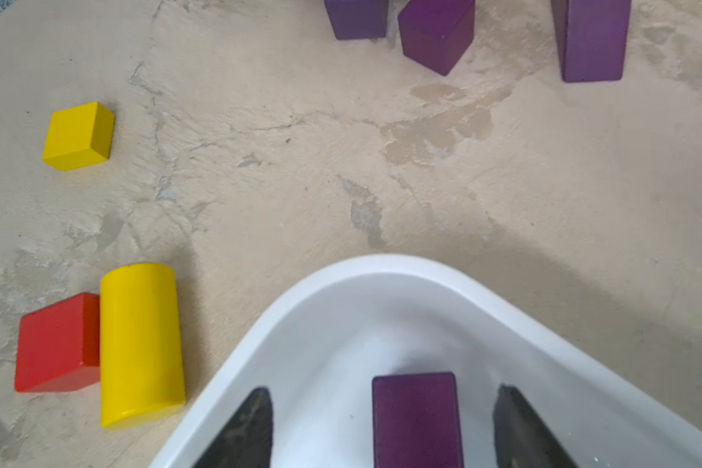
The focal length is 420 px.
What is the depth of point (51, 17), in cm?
30.3
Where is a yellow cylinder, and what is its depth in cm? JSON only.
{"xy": [141, 343], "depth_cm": 17.0}
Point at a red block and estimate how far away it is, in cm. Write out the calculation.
Pixel: (57, 343)
Edge pixels: (17, 343), (99, 343)
Span in pixels = 99 - 17 = 82 px
Actual span ≈ 3.4 cm
Distance = focal length * actual span / span in pixels = 420 * 3.4 / 82 = 17.4 cm
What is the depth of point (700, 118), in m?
0.200
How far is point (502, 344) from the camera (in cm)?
13.0
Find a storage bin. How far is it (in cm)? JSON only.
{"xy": [537, 346], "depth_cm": 11.2}
